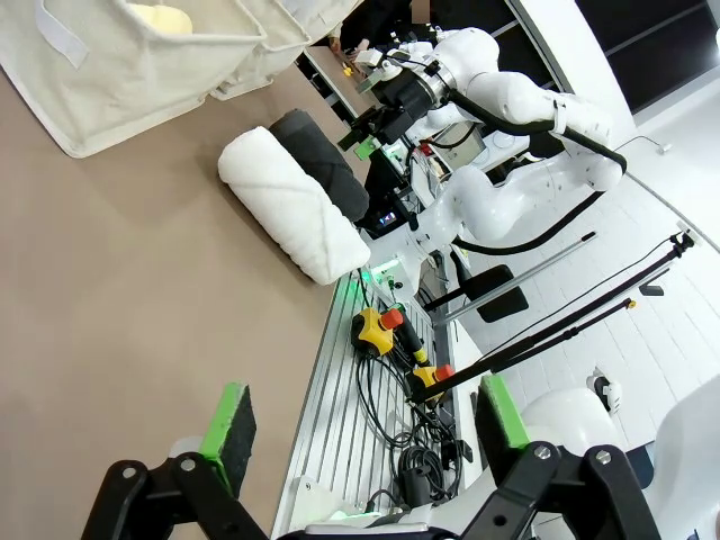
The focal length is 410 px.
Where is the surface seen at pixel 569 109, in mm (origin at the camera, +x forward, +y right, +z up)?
(586, 355, 281)

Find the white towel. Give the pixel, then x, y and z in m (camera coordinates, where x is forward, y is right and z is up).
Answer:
(293, 203), at (0.460, -0.076, 0.084)

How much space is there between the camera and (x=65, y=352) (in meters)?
0.215

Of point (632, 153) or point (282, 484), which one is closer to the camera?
point (282, 484)

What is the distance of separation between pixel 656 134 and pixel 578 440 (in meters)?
4.109

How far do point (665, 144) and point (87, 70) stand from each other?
13.448 feet

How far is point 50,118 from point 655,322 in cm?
261.3

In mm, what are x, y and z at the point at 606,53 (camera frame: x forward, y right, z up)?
(3177, 2525, 2276)

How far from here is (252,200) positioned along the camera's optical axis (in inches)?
17.88

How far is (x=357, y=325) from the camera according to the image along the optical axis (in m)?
0.854

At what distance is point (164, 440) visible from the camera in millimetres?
247

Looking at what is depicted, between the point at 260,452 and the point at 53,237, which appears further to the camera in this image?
the point at 260,452

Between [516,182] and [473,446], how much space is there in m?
0.657

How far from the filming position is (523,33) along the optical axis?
337.4 cm

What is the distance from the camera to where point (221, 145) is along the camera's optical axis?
19.71 inches

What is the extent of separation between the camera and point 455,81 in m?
0.637

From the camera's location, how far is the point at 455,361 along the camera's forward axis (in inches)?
47.44

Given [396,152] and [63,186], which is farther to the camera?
[396,152]
